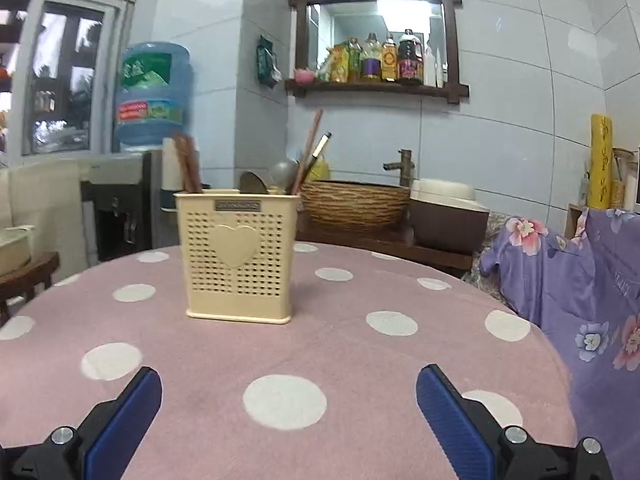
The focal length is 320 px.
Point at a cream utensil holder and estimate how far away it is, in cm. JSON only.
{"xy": [236, 240], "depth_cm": 35.6}
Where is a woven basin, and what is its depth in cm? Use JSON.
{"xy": [330, 203], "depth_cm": 93.3}
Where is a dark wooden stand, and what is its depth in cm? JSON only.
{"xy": [396, 243], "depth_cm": 84.5}
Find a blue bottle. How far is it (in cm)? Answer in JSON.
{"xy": [155, 70], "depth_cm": 84.2}
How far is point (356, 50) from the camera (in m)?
1.035
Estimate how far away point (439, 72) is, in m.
0.943
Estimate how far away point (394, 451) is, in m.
0.201
